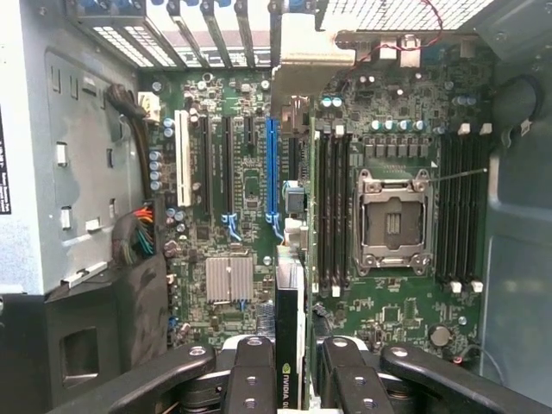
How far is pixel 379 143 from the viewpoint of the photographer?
0.32m

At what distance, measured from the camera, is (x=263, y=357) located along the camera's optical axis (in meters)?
0.10

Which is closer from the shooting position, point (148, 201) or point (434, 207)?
point (148, 201)

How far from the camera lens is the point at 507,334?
29.8 cm

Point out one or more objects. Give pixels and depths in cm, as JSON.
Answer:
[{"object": "gpu", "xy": [288, 318], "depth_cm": 12.2}]

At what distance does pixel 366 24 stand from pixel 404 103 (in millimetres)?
85

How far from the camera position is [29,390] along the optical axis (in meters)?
0.19

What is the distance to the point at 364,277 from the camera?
331 millimetres

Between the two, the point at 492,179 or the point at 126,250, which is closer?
the point at 126,250

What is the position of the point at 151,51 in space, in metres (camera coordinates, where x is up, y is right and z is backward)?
(0.123, -0.096, -0.260)

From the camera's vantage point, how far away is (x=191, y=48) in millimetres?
260

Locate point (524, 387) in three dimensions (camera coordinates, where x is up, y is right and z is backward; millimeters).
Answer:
(-146, 206, -278)

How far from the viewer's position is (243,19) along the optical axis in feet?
0.69

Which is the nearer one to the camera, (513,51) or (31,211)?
(31,211)

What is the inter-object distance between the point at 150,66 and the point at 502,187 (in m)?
0.34

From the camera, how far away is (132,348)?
0.776 ft

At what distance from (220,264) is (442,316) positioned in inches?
8.93

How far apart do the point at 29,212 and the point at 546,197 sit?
1.137 feet
